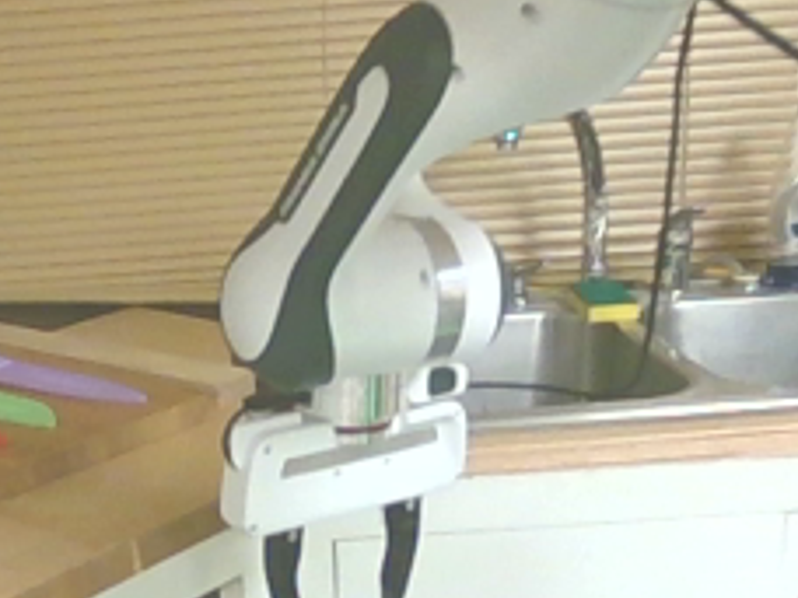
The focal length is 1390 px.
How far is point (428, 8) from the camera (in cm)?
68.2
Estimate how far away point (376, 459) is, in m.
0.992
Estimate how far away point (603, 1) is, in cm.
63.3
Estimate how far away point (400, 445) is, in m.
1.002
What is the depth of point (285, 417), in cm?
95.2
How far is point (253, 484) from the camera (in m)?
0.939
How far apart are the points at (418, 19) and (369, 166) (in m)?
0.075
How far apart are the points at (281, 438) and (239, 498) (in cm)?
4.9
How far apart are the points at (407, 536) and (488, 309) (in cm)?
25.0
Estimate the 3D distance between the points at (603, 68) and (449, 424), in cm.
38.3
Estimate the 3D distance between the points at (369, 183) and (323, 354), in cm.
12.1
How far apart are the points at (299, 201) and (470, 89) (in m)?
0.124
